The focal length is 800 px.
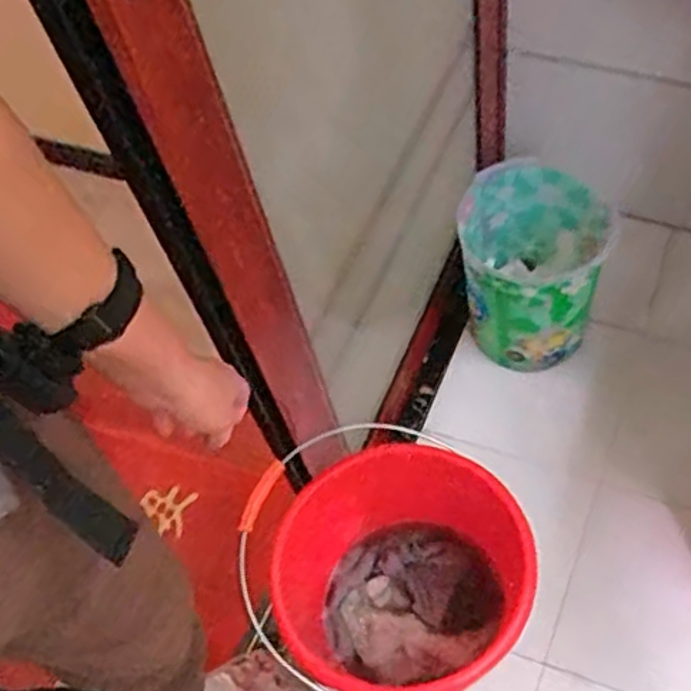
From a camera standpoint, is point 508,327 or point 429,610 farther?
point 508,327

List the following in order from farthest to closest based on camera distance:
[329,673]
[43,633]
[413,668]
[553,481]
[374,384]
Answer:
1. [374,384]
2. [553,481]
3. [413,668]
4. [329,673]
5. [43,633]

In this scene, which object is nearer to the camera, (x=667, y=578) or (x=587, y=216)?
(x=667, y=578)

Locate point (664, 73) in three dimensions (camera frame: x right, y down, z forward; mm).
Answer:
(539, -455, 1341)

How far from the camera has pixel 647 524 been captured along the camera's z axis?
46.01 inches

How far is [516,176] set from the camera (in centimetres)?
128.5

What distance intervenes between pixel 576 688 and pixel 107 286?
88.8cm

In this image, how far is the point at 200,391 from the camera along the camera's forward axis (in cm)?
57.5

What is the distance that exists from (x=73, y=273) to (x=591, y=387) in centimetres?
100.9

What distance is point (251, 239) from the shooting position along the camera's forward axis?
27.75 inches

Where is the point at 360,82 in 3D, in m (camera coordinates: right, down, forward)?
(0.026, -0.352, 1.135)

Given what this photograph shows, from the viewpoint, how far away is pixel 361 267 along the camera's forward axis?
4.360ft

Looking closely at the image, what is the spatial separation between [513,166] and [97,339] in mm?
916

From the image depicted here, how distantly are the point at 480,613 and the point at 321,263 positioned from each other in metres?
0.622

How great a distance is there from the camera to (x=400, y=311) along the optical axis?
131.7 cm

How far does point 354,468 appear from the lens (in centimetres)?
104.6

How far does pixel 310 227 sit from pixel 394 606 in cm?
60.3

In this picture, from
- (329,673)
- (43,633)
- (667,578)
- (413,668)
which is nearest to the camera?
(43,633)

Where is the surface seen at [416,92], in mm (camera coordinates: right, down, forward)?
(98, -327, 1084)

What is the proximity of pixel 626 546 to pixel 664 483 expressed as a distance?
0.125 m

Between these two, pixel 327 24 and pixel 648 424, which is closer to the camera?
pixel 327 24

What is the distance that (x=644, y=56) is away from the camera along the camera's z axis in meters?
1.347

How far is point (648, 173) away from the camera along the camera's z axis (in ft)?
4.960
